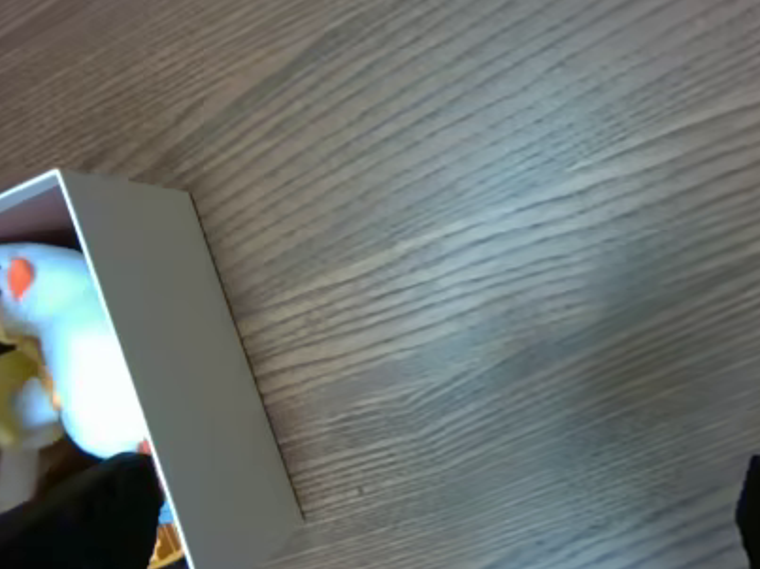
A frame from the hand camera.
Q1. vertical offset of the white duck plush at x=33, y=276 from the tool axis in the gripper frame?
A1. 2.1 inches down

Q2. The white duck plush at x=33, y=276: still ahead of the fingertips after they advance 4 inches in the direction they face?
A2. yes

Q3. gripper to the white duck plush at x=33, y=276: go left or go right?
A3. left

